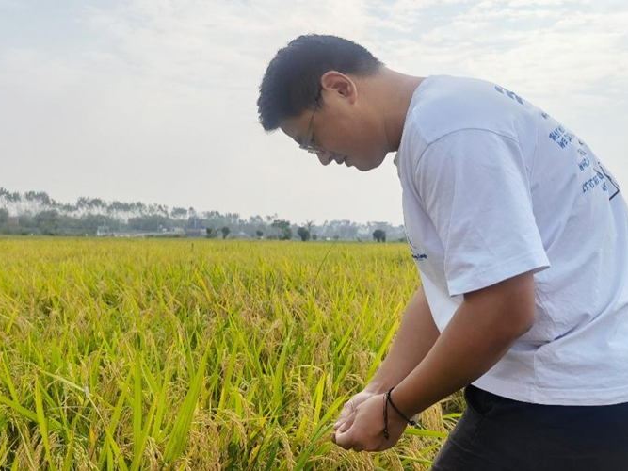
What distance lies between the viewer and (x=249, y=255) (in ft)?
25.7

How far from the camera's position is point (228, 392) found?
1.94 m

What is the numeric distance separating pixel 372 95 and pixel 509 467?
27.5 inches

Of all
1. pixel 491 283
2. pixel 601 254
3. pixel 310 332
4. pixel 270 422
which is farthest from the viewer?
pixel 310 332

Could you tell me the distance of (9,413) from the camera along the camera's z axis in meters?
1.66

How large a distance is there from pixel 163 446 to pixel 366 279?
3467 millimetres

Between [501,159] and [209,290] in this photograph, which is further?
[209,290]

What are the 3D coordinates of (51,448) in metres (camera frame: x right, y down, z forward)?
(-0.68, 0.55, 1.54)

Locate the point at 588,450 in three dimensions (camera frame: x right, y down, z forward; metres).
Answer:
(0.46, 0.36, 1.02)

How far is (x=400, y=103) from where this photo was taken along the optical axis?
3.59 feet

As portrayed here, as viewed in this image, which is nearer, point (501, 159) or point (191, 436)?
point (501, 159)

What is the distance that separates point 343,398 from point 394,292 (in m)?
2.33

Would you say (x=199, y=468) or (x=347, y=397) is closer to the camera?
(x=199, y=468)

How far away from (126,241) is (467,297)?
16.0m

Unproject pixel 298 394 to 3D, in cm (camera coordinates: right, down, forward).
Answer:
(-5, 50, 190)

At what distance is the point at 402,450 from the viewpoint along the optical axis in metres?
1.85

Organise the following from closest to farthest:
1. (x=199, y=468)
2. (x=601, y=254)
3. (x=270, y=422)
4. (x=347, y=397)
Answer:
(x=601, y=254) < (x=199, y=468) < (x=270, y=422) < (x=347, y=397)

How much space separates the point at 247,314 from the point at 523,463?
2195 mm

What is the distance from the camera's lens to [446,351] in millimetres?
948

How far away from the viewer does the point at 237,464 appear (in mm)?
1553

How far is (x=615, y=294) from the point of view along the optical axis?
1.04m

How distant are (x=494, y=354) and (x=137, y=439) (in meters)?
0.85

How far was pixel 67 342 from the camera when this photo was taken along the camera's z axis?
2490 millimetres
